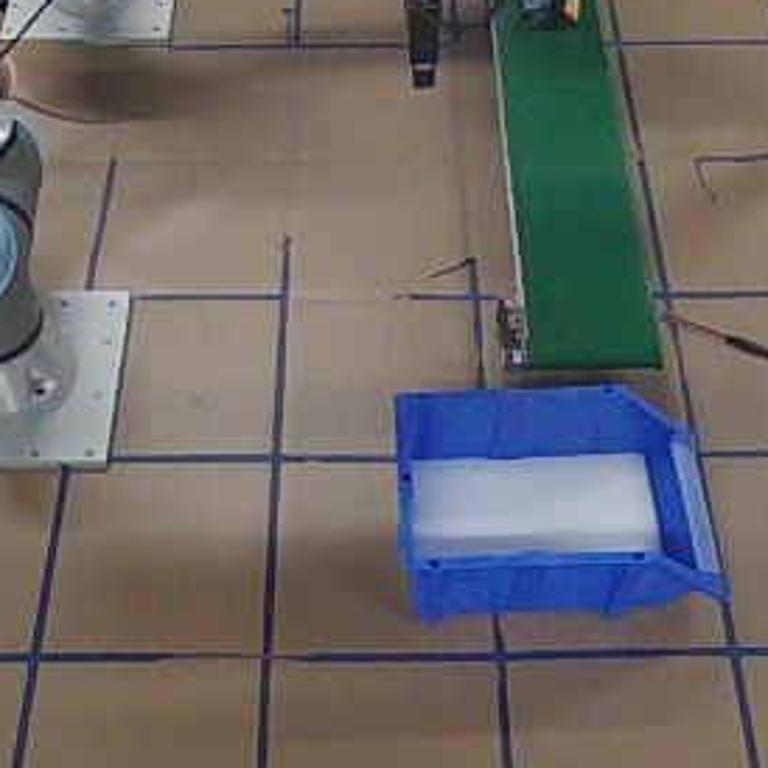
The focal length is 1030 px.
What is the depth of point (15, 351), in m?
1.123
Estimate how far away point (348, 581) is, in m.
1.103
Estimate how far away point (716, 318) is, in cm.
127.4
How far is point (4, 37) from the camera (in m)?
1.513
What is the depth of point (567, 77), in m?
1.401
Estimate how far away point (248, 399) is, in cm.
122.5
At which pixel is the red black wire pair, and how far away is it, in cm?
(744, 346), 125.4 cm
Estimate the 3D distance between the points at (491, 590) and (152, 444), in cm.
43.6
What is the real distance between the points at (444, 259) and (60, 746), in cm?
74.8
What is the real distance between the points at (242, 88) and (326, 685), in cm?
91.5
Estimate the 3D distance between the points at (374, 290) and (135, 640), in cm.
53.1
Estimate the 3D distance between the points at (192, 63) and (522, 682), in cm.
104.4
